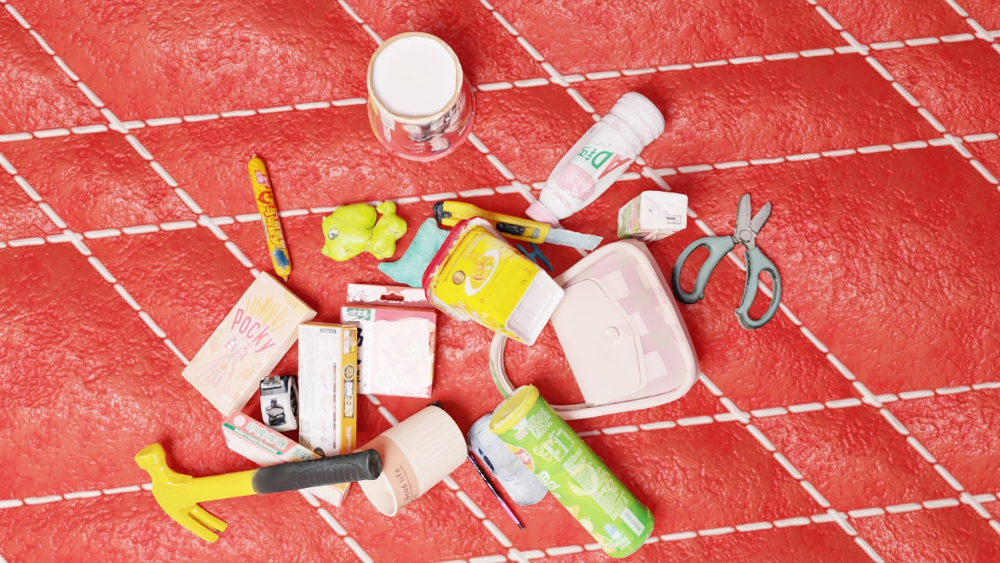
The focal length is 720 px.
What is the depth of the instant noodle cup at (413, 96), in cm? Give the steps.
Edges: (421, 31), (421, 161)
Real size ≈ 15.5 cm
Apparent size = 161 - 31 = 130 px
Depth = focal length · real size / apparent size = 720 · 15.5 / 130 = 85.8 cm
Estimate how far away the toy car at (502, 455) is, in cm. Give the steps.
Edges: (475, 421), (535, 503)
Real size ≈ 12.1 cm
Apparent size = √((535 - 475)² + (503 - 421)²) = 102 px
Depth = focal length · real size / apparent size = 720 · 12.1 / 102 = 85.4 cm
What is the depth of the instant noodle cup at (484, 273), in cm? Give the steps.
Edges: (437, 250), (548, 320)
Real size ≈ 14.9 cm
Apparent size = √((548 - 437)² + (320 - 250)²) = 131 px
Depth = focal length · real size / apparent size = 720 · 14.9 / 131 = 81.9 cm
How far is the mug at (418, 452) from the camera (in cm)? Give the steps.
Edges: (363, 491), (456, 423)
Real size ≈ 13.2 cm
Apparent size = √((456 - 363)² + (491 - 423)²) = 115 px
Depth = focal length · real size / apparent size = 720 · 13.2 / 115 = 82.6 cm
